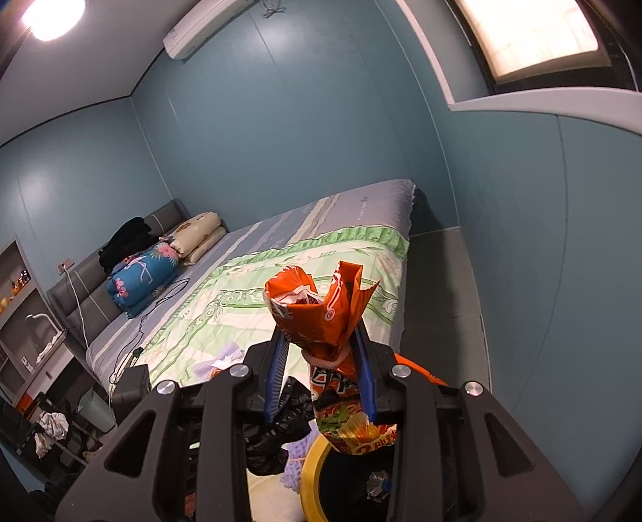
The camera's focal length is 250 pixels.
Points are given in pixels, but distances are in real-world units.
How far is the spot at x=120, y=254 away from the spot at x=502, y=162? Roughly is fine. 218 cm
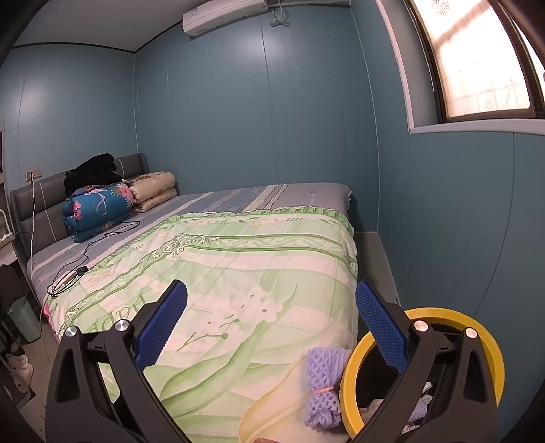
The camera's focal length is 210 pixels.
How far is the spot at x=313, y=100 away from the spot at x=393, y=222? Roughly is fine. 116 cm
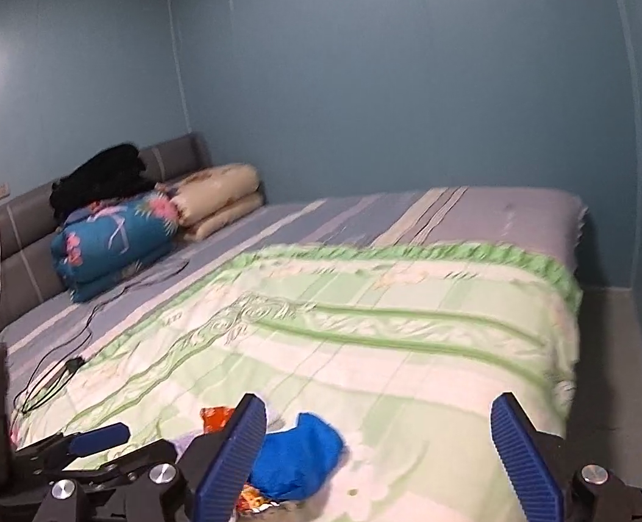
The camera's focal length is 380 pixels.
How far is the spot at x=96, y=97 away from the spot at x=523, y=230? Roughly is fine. 254 cm
